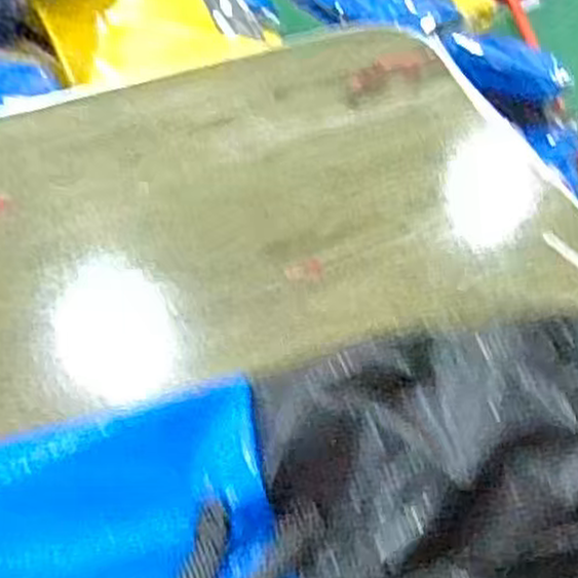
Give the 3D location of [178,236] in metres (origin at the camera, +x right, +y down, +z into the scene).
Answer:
(-0.079, -0.038, 0.589)

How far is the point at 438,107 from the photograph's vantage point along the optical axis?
67.8 centimetres

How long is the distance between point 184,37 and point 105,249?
571mm

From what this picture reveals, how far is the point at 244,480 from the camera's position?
45.1 centimetres

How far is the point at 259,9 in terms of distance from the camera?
4.884 ft

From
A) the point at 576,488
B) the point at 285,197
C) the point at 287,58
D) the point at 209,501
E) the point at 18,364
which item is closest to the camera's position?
the point at 576,488

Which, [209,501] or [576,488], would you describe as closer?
[576,488]

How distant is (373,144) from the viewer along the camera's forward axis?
0.65 metres

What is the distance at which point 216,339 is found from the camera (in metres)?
0.53

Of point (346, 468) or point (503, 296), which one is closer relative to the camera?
point (346, 468)

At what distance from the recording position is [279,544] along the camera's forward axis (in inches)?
16.83

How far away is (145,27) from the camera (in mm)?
1070

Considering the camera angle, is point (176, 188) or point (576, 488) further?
point (176, 188)

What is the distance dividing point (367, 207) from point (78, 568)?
324 mm

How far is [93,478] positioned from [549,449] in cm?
25.5

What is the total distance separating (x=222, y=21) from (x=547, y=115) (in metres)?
0.50

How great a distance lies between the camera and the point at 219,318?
1.771 ft

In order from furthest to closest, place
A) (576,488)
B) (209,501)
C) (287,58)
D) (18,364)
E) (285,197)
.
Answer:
(287,58), (285,197), (18,364), (209,501), (576,488)

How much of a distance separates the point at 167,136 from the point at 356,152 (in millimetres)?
153

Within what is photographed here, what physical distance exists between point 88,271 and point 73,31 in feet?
1.91

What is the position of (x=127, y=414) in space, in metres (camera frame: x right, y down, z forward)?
(-0.097, 0.076, 0.492)

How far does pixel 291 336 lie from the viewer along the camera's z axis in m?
0.52

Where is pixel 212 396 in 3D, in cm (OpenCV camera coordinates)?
(-4.7, 6.7, 49.7)
